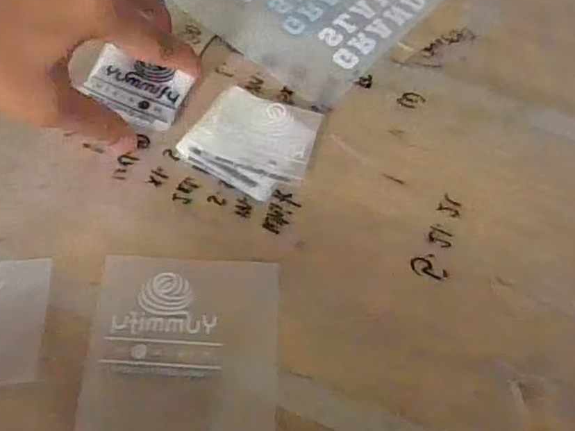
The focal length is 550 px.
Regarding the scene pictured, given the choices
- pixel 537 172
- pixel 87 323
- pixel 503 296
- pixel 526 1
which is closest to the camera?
pixel 87 323

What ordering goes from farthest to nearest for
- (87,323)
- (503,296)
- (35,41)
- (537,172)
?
(537,172), (503,296), (87,323), (35,41)

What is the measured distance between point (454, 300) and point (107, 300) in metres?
0.166

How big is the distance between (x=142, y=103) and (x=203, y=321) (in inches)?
5.09

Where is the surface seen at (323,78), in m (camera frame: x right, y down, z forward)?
(0.021, -0.082, 0.330)

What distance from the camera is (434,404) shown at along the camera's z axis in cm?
24.9

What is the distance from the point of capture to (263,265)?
27.0 centimetres

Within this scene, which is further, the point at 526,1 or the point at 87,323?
the point at 526,1

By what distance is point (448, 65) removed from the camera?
34.5 cm

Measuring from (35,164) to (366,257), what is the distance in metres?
0.182

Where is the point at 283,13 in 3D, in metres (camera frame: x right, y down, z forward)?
(-0.003, -0.130, 0.351)

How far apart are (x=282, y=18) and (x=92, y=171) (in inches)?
6.15

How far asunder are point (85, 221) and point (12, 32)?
0.318 feet

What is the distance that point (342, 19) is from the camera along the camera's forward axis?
0.354 metres

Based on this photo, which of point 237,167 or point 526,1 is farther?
point 526,1

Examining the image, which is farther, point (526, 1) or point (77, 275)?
point (526, 1)

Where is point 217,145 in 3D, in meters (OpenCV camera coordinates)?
(-0.038, -0.038, 0.292)

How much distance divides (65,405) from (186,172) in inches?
5.07

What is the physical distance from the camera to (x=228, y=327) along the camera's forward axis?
0.253 metres

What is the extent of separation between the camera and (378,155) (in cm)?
30.8

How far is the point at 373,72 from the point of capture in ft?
1.099

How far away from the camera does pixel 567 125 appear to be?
32.9 centimetres

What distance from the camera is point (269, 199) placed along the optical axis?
288 mm
